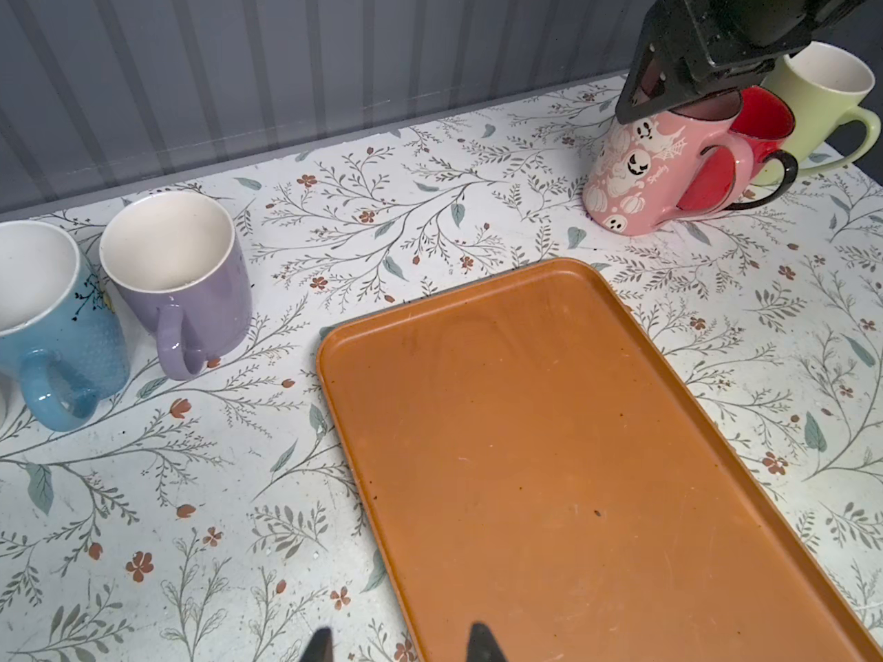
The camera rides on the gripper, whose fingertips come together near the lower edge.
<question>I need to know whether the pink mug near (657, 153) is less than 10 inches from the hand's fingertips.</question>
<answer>no</answer>
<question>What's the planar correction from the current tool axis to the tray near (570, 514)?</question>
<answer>4.9 inches right, 5.2 inches down</answer>
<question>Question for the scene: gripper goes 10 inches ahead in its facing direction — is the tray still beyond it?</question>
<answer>no</answer>
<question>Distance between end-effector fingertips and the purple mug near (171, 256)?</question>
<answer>13.6 inches</answer>
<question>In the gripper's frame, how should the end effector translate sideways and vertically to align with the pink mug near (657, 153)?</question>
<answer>8.8 inches right, 3.1 inches up</answer>
